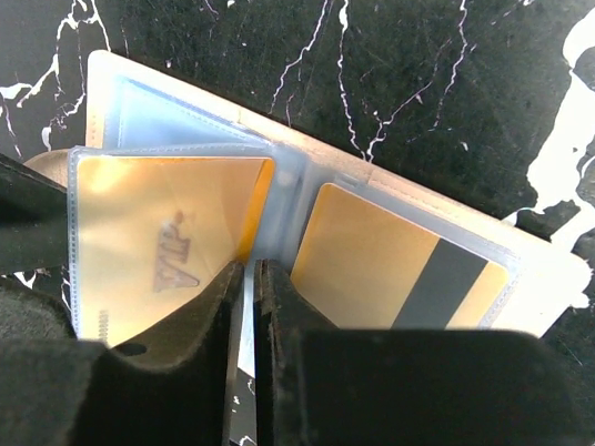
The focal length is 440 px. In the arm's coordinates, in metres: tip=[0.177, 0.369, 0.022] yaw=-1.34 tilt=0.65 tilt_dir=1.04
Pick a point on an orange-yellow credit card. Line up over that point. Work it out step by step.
Orange-yellow credit card: at (374, 270)
Spot straight below the gripper: (249, 267)
Error right in the picture ≈ 0.042 m
Error up in the picture ≈ 0.012 m
Picture right, in the arm's axes = (cos(yaw), sin(yaw)) = (cos(-1.34), sin(-1.34)) = (0.229, -0.973)
Picture up, in the arm's axes = (-sin(yaw), cos(yaw)) = (0.973, 0.229)
Move = error right * picture right + error up * picture up = 0.042 * (0.229, -0.973) + 0.012 * (0.973, 0.229) = (0.021, -0.038) m
Goal = tip + move = (0.177, 0.369) + (0.021, -0.038) = (0.198, 0.331) m
Distance to move = sqrt(0.021^2 + (-0.038)^2) = 0.043 m
Lined up already (within 0.02 m)? 0.043 >= 0.02, so no
